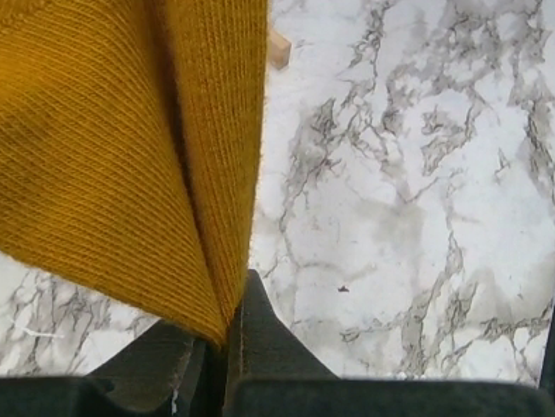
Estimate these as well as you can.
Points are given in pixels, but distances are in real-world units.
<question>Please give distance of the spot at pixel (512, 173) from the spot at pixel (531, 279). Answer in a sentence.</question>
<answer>The distance from the spot at pixel (512, 173) to the spot at pixel (531, 279) is 9.2 centimeters.</answer>
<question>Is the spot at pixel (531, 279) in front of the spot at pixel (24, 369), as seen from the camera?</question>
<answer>No.</answer>
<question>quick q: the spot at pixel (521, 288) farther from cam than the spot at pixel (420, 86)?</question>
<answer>No.</answer>
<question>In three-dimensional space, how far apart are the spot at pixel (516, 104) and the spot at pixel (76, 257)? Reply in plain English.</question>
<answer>Straight-line distance, the spot at pixel (516, 104) to the spot at pixel (76, 257): 47.8 centimeters.</answer>
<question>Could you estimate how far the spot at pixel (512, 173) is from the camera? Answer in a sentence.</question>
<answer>The spot at pixel (512, 173) sits 44.9 centimeters from the camera.</answer>
